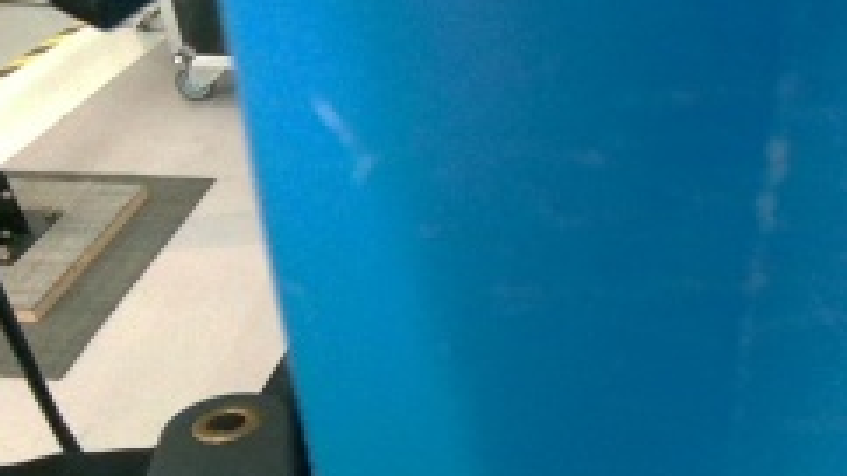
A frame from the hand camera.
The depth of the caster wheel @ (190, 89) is 2.01 m.
